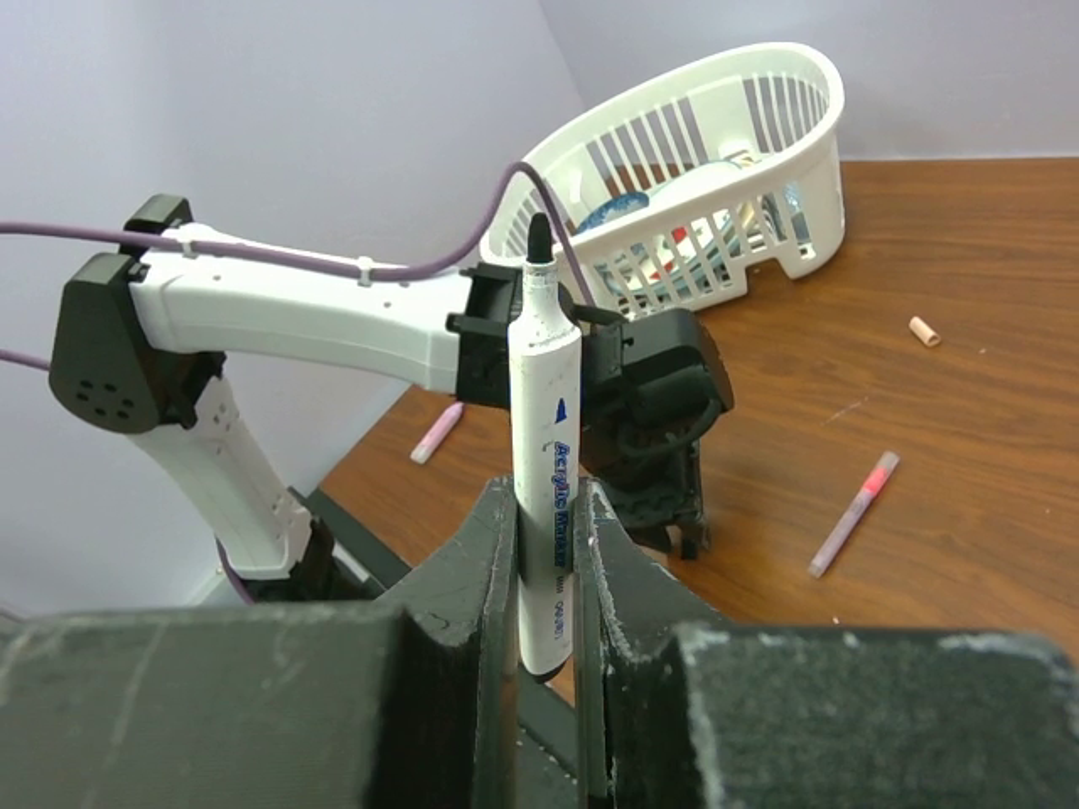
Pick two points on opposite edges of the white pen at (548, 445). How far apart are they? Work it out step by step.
Real span ~ 1.2 cm
Endpoints: (513, 445), (579, 445)
Span in pixels = 579 - 513 = 66 px
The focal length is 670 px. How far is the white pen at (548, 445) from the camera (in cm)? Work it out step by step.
Distance from the camera = focal length * real span / span in pixels = 670 * 1.2 / 66 = 12.2 cm
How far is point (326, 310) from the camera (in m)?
0.368
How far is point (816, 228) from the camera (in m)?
0.665
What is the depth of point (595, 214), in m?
0.862
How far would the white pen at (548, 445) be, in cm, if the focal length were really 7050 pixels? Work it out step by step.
Distance from the camera = focal length * real span / span in pixels = 7050 * 1.2 / 66 = 128.2 cm
